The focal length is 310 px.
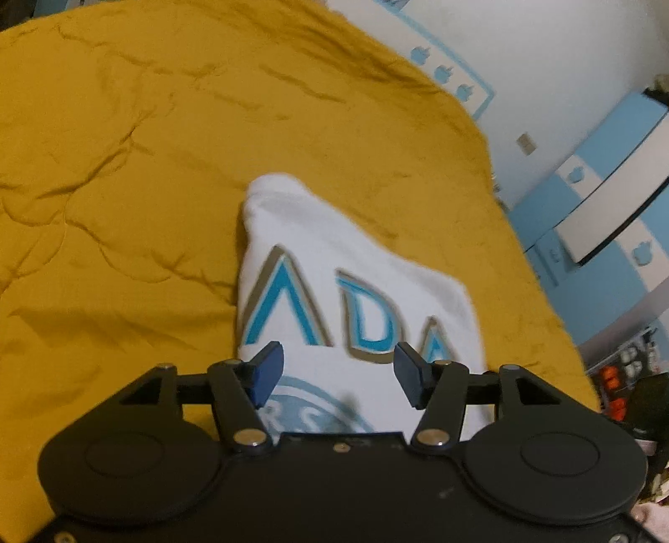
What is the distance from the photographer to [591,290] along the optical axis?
4.312ft

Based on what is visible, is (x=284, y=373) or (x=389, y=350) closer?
(x=284, y=373)

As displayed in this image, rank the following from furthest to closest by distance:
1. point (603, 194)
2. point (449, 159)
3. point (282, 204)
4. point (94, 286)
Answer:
point (603, 194) > point (449, 159) > point (282, 204) > point (94, 286)

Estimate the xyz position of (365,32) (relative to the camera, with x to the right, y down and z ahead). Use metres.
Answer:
(0.101, -1.023, 1.043)

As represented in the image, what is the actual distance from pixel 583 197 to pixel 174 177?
2114mm

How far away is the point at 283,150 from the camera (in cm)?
37.0

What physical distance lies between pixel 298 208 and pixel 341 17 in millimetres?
1247

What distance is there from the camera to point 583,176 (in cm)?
151.3

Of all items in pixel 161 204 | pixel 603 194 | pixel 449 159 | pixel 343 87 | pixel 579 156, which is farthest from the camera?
pixel 579 156

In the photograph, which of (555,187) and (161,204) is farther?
(555,187)

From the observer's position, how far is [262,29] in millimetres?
769

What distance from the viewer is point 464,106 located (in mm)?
1452

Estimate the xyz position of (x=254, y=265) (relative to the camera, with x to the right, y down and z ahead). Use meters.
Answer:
(-0.063, -0.005, 0.221)

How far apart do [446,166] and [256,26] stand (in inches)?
30.79

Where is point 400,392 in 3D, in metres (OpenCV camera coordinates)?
(0.042, 0.085, 0.210)

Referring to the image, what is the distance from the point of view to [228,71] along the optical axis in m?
0.46

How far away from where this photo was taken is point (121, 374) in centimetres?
13.1

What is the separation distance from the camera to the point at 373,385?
0.20m

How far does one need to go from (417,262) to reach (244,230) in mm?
226

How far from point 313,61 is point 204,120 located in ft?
2.51

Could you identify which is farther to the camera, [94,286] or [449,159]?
[449,159]

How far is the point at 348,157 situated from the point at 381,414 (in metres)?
0.41

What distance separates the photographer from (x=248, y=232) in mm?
240
